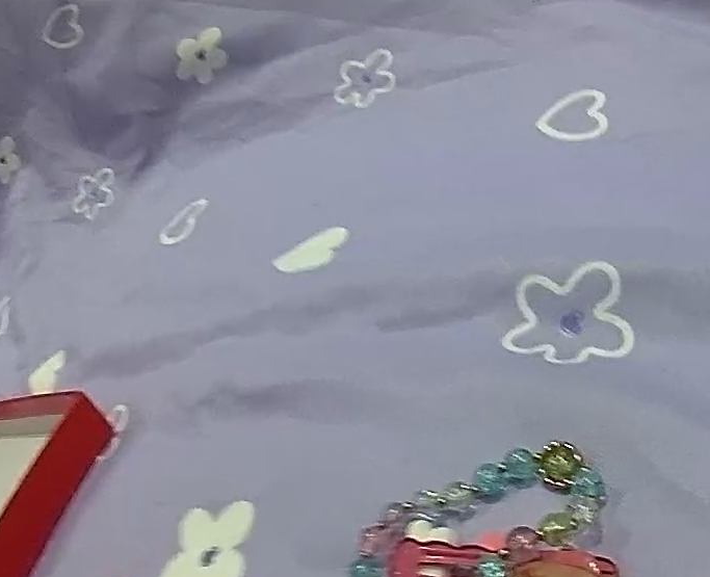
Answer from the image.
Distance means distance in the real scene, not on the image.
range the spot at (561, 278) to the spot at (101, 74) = 0.432 m
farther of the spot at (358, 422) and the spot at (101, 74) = The spot at (101, 74)
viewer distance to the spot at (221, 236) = 0.372 m
